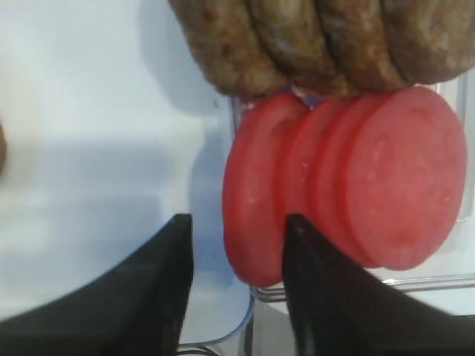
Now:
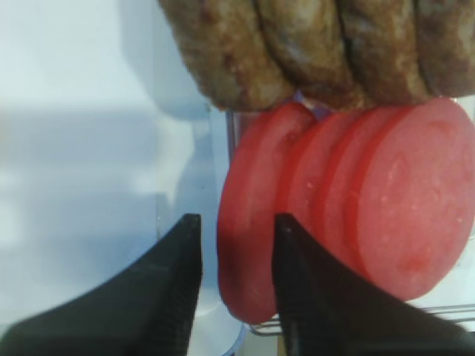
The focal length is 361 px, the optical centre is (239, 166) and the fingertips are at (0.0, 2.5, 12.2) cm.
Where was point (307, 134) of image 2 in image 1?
[301, 120]
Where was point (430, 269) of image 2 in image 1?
[420, 243]
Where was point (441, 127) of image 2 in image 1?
[422, 113]
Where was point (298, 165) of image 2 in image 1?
[293, 147]
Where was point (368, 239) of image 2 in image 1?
[357, 211]
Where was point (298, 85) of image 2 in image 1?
[289, 76]
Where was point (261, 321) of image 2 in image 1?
[266, 285]
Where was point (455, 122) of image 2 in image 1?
[435, 110]
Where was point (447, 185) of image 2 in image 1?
[432, 166]
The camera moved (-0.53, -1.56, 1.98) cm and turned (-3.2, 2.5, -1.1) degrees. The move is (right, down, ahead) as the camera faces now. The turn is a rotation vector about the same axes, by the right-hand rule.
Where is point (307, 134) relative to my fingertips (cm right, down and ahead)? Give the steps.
In image 1: (301, 120)
Lens distortion: small
With the camera's turn undone = (301, 120) rotated by (3.2, -2.5, 1.1) degrees = (286, 101)
Disparity in y = 101 − 134 = -33 px
Pixels from centre = 101 − 166 = -65 px
Depth = (focal length × move down − pixels from centre × move ahead) ÷ disparity = (361 × (-1.56) − (-65) × 1.98) ÷ (-33) = (-563.16 − (-128.7)) ÷ (-33) = -434.46 ÷ (-33) = 13.2 cm
Right of the camera = (x − centre x) × depth ÷ focal length = (307 − 239) × 13.2 ÷ 361 = 2.5 cm
Down from the camera = (y − centre y) × depth ÷ focal length = (134 − 166) × 13.2 ÷ 361 = -1.2 cm
Offset = (right, down, depth) − fingertips = (2.5, -1.2, 13.2) − (0.0, 2.5, 12.2) = (2.5, -3.7, 1.0) cm
Between the fingers? no
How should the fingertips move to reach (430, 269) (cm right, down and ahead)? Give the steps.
In image 1: (420, 243)
Lens distortion: small
With the camera's turn undone = (420, 243) rotated by (3.2, -2.5, 1.1) degrees = (398, 224)
Disparity in y = 224 − 269 = -45 px
Pixels from centre = 224 − 166 = 58 px
Depth = (focal length × move down − pixels from centre × move ahead) ÷ disparity = (361 × (-1.56) − 58 × 1.98) ÷ (-45) = (-563.16 − 114.84) ÷ (-45) = -678 ÷ (-45) = 15.1 cm
Right of the camera = (x − centre x) × depth ÷ focal length = (430 − 239) × 15.1 ÷ 361 = 8.0 cm
Down from the camera = (y − centre y) × depth ÷ focal length = (269 − 166) × 15.1 ÷ 361 = 4.3 cm
Offset = (right, down, depth) − fingertips = (8.0, 4.3, 15.1) − (0.0, 2.5, 12.2) = (8.0, 1.8, 2.9) cm
Between the fingers? no
